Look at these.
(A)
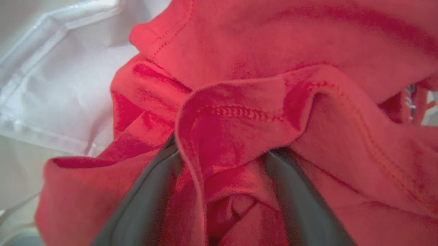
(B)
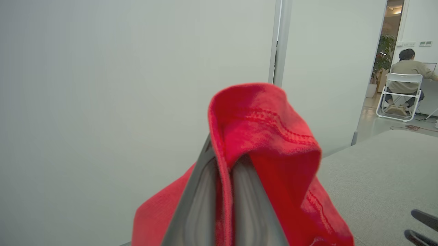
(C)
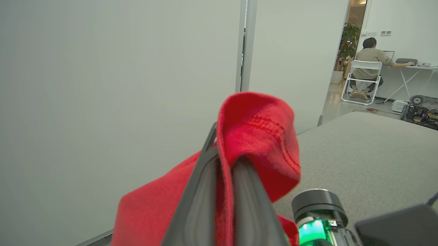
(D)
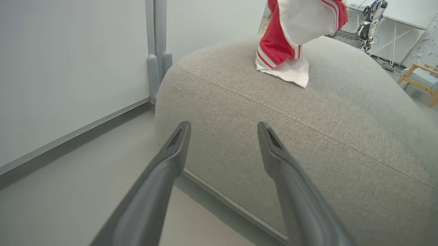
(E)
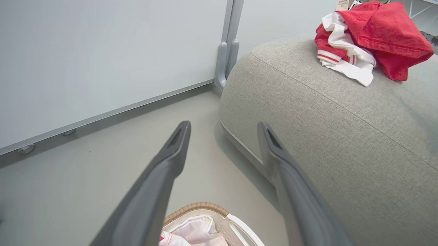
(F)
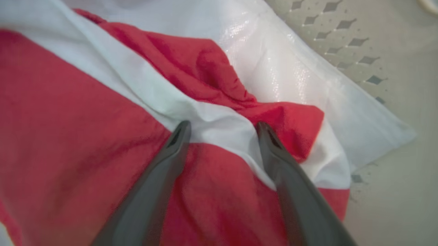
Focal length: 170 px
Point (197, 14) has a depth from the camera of 11.6 cm.
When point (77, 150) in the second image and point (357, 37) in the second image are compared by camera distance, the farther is point (357, 37) in the second image.
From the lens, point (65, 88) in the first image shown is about 9.2 cm away.
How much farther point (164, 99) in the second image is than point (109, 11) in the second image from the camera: 12.6 cm.
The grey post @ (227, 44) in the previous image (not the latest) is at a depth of 67.5 cm.
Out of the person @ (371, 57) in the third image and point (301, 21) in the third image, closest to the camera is point (301, 21) in the third image.
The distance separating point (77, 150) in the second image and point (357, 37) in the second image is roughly 140.3 cm.
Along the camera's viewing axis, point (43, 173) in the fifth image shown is 41.4 cm out.
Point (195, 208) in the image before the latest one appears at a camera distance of 29.4 cm.
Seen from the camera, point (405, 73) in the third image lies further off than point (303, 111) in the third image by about 156.0 cm.
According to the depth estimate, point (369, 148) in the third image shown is 56.8 cm from the camera.
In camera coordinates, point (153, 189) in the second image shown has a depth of 54.7 cm.
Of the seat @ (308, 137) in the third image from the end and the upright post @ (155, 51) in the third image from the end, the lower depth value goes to the seat.
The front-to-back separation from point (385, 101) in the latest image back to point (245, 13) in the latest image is 2.3 cm.
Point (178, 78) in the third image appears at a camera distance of 55.3 cm.
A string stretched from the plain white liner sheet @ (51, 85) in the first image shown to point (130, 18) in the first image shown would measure 6.0 cm.
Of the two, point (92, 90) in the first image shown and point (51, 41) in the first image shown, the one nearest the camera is point (51, 41) in the first image shown.
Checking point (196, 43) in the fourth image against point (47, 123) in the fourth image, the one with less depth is point (47, 123) in the fourth image.
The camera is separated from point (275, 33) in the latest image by 11.3 cm.
